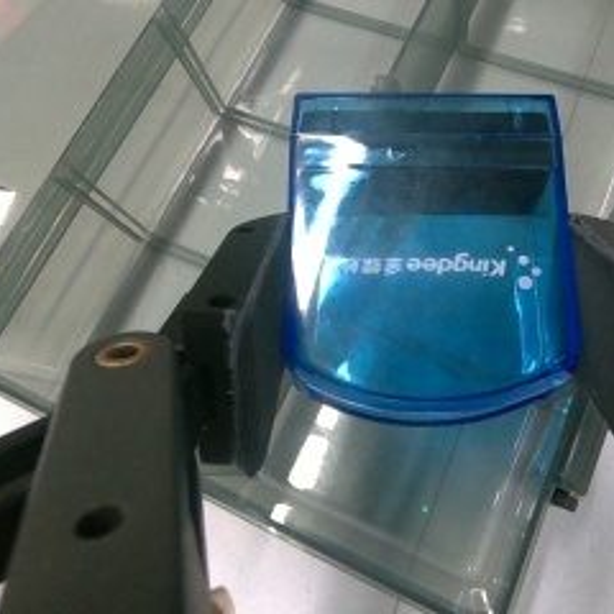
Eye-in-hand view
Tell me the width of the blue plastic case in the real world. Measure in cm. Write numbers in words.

five centimetres

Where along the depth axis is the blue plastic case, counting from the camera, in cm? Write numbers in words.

ten centimetres

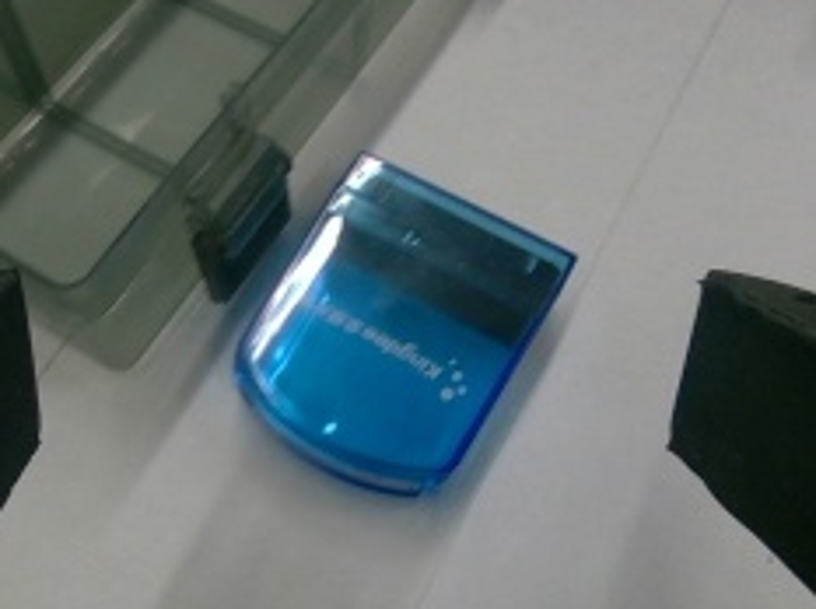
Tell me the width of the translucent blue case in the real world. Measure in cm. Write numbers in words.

five centimetres

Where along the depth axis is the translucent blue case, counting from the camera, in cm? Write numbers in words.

fifteen centimetres

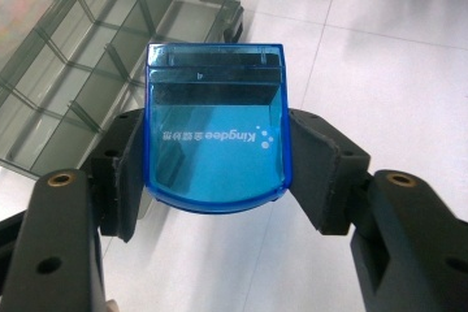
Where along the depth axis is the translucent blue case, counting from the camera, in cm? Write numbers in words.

ten centimetres

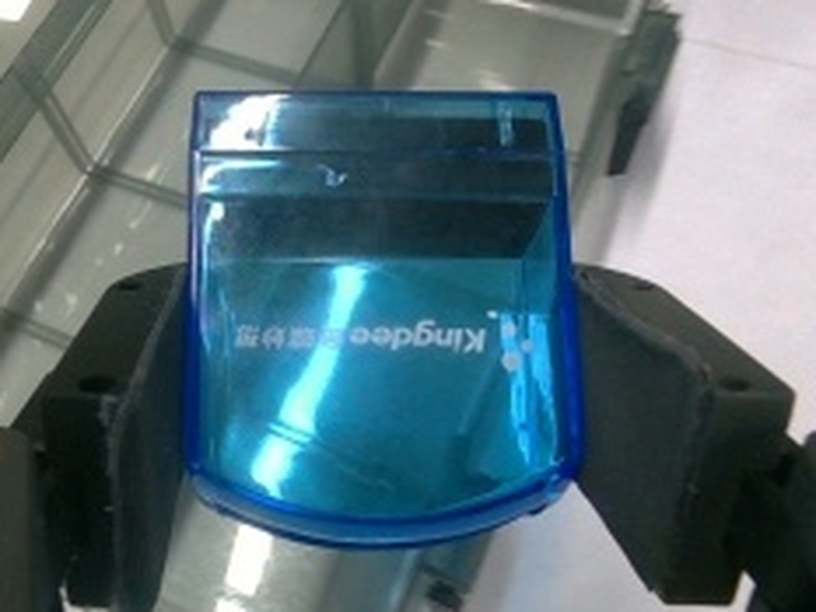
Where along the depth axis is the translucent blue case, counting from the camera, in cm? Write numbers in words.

ten centimetres

